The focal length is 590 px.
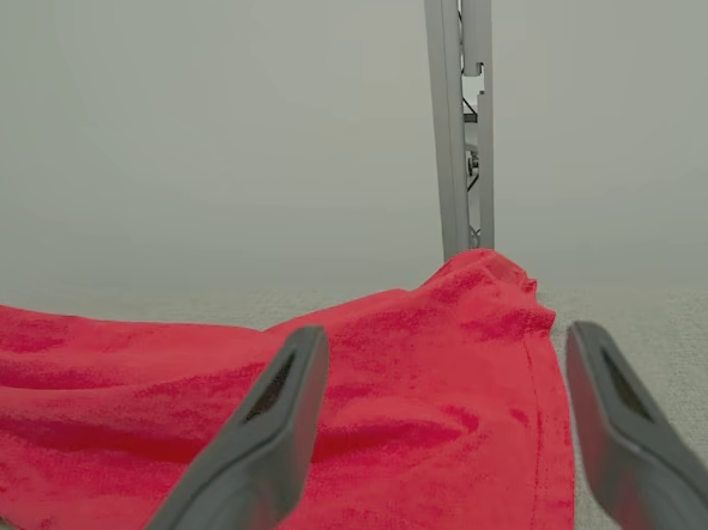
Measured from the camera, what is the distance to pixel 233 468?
2.97 inches

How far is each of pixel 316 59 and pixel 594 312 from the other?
17.90 inches

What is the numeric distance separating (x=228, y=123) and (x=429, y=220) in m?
0.271

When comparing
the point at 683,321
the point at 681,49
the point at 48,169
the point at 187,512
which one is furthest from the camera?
the point at 48,169

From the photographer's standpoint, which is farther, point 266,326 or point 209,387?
point 266,326

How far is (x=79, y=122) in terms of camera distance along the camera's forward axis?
2.640 feet

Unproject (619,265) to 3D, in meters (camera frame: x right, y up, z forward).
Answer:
(0.334, 0.001, 0.709)

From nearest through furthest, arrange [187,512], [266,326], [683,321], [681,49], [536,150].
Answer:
[187,512] → [683,321] → [266,326] → [681,49] → [536,150]

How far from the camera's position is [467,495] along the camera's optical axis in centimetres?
24.0

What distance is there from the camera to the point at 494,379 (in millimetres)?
315

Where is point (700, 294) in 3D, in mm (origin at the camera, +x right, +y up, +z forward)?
(255, -22, 406)

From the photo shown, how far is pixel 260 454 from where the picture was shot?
0.078 metres

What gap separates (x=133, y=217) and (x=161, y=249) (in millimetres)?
54

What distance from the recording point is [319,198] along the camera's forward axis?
76.5cm

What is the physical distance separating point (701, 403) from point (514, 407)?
98 millimetres

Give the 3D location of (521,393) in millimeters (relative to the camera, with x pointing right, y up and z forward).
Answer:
(88, -67, 301)

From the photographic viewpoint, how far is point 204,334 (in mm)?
357

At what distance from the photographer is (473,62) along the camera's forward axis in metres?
0.663

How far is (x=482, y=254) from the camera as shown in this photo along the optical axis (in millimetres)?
420

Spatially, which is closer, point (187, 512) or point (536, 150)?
point (187, 512)

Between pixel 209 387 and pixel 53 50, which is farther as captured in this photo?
pixel 53 50

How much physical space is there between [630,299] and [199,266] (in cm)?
60.1

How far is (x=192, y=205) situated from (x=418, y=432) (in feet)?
1.995
